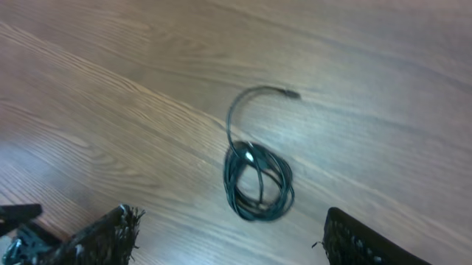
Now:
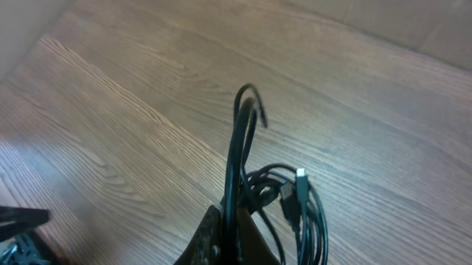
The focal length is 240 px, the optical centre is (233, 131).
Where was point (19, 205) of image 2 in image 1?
[12, 201]
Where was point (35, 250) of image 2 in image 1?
[40, 240]
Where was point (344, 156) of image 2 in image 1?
[332, 92]
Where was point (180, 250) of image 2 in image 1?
[182, 213]
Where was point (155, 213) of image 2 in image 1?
[150, 183]
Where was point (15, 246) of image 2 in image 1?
[18, 240]
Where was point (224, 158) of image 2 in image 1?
[210, 116]
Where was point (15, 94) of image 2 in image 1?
out of view
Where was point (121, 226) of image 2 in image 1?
[119, 202]
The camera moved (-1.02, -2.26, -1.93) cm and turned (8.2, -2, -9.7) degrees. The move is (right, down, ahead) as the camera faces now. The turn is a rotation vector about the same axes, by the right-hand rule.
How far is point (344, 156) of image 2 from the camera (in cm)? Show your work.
Match in image 1: (332, 92)
Lens distortion: small
With the camera's turn undone = (332, 92) rotated by (-8.2, 2, 9.7) degrees = (343, 144)
Disparity in y = 144 − 156 = -12 px
Pixels from centre = 144 − 131 = 13 px
Depth = (focal length × move down − pixels from centre × move ahead) / disparity = (240 × (-2.26) − 13 × (-1.93)) / (-12) = (-542.4 − (-25.09)) / (-12) = -517.31 / (-12) = 43.1 cm
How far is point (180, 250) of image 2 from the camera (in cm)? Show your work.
Match in image 1: (182, 213)
Lens distortion: small
With the camera's turn undone = (182, 213) rotated by (-8.2, 2, 9.7) degrees = (171, 243)
Disparity in x = 171 − 180 = -9 px, too small to triangulate
Depth ≈ 44.3 cm
